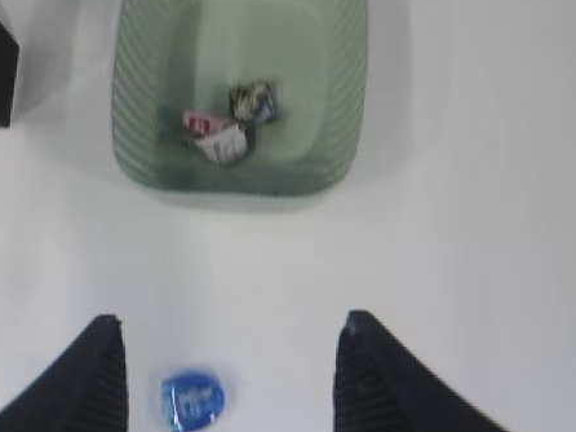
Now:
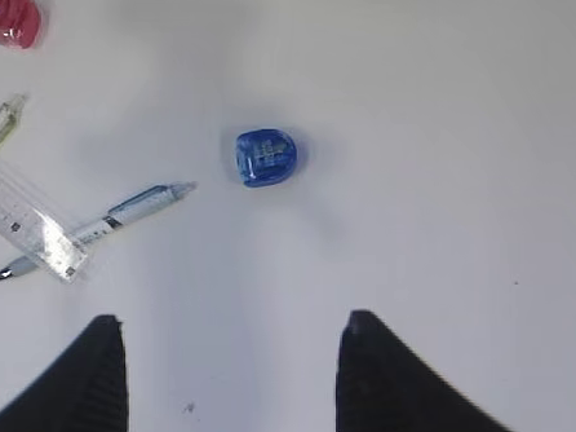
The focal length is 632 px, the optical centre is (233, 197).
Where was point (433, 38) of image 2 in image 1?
[348, 260]
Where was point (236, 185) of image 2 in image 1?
out of view
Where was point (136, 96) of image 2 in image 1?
[52, 339]
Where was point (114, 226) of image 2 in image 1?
out of view
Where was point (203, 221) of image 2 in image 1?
out of view
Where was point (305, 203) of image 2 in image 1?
out of view
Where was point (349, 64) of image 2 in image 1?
[269, 291]
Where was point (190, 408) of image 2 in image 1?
out of view
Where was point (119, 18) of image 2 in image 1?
[31, 255]
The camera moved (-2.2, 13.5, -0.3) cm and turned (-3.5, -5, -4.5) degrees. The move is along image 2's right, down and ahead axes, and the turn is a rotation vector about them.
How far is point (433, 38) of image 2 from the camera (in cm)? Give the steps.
Match in image 1: (348, 260)
Lens distortion: small
With the camera's turn undone = (348, 260) rotated by (3.5, 5, 4.5) degrees = (401, 233)
Shift in y = 233 - 38 = 195 px
Pixels from centre = 233 - 197 = 36 px
Depth = (focal length · move down - pixels from centre · move ahead) / shift = (632 · 13.5 - 36 · (-0.3)) / 195 = (8532 - (-10.8)) / 195 = 8542.8 / 195 = 43.8 cm
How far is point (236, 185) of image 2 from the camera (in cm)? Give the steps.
Match in image 1: out of view, so can't triangulate
Depth ≈ 43.7 cm
